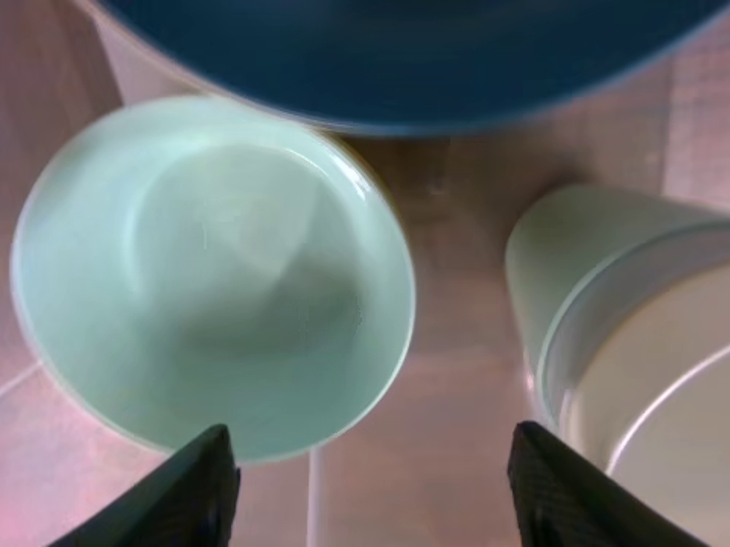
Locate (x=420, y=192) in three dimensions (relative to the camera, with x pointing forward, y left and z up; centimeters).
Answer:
(20.1, -2.3, 3.3)

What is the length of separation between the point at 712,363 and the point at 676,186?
0.441ft

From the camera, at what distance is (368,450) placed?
256 millimetres

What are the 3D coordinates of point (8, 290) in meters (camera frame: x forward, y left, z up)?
(0.227, 0.162, -0.008)

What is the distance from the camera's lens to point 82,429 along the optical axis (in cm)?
25.8

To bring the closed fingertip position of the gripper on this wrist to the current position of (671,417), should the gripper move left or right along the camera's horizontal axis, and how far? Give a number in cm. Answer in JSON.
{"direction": "right", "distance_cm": 5.9}

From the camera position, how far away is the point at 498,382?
9.30 inches

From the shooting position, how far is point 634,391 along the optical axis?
0.308 ft

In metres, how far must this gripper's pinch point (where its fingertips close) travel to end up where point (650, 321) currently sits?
0.060

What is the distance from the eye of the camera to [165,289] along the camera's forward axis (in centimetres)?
21.7

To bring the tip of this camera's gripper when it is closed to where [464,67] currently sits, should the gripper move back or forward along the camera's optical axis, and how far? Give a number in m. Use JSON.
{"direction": "forward", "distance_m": 0.037}

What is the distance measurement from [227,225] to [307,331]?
0.057 metres

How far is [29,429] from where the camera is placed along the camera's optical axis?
0.852 ft

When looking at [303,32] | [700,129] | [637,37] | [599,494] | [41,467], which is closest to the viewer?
[599,494]

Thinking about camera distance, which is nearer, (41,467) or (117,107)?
(117,107)

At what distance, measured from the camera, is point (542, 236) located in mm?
173

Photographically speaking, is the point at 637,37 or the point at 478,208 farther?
the point at 478,208

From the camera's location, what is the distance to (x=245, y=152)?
0.197 meters

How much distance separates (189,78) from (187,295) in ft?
0.403

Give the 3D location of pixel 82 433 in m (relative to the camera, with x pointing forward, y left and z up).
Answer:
(0.259, 0.147, -0.084)

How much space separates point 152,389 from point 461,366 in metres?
0.134

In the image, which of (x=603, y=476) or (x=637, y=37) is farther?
(x=637, y=37)

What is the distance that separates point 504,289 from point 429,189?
56 mm

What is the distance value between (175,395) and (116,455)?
10.4 cm

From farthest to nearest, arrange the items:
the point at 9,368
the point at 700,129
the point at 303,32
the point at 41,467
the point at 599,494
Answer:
1. the point at 41,467
2. the point at 9,368
3. the point at 700,129
4. the point at 303,32
5. the point at 599,494

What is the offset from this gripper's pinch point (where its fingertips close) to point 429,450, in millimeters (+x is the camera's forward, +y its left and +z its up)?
(160, -32, -58)

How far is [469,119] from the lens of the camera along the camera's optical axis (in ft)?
0.369
